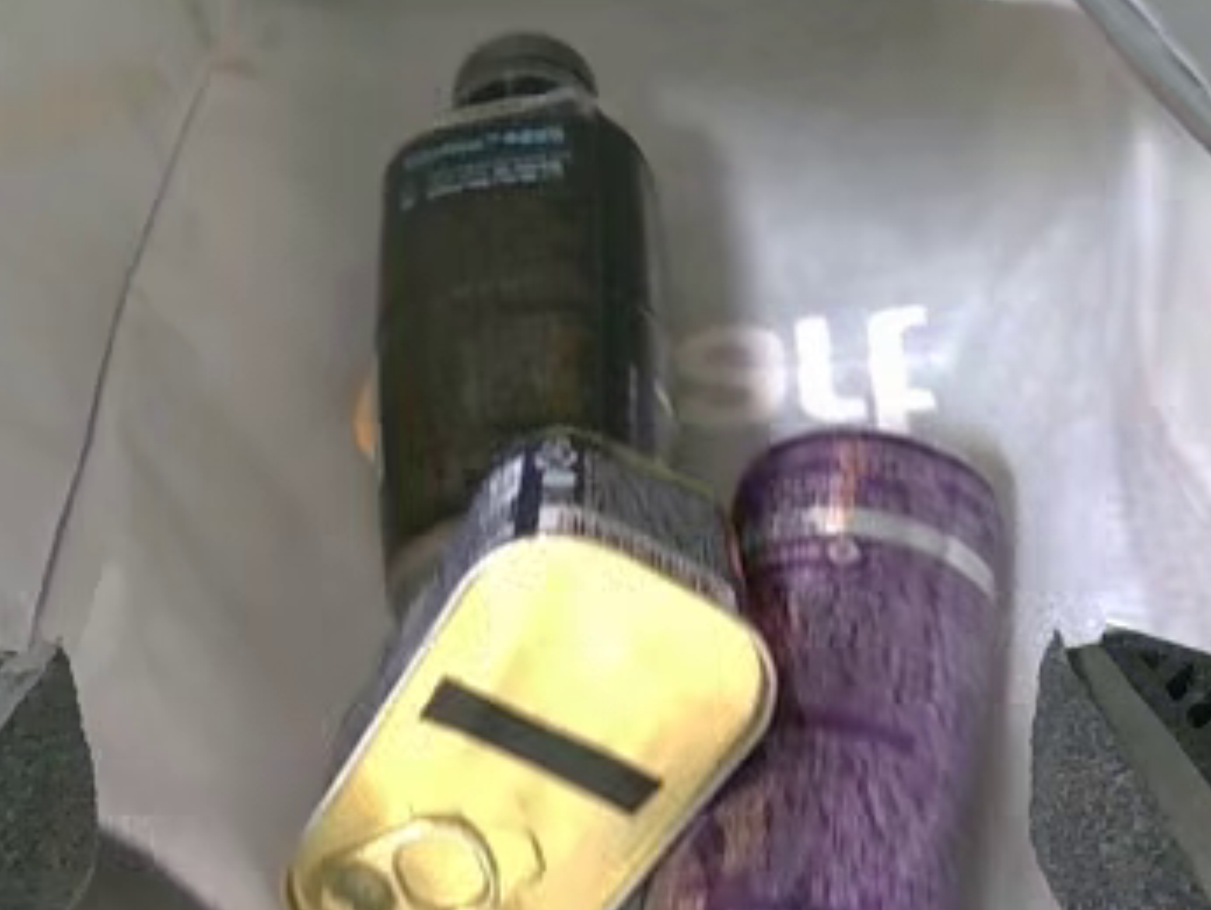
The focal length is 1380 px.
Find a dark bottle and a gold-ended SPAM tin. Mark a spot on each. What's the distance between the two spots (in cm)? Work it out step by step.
Dark bottle: at (523, 215), depth ≈ 30.9 cm
Gold-ended SPAM tin: at (568, 694), depth ≈ 22.8 cm
Offset across the image ≈ 10.3 cm
Depth offset = 30.9 - 22.8 = 8.1 cm
Straight-line distance = √(offset across the image² + depth offset²) = √(10.3² + 8.1²) = 13.1 cm
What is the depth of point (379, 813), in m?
0.239
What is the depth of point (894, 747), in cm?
23.9
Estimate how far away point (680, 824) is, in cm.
24.2
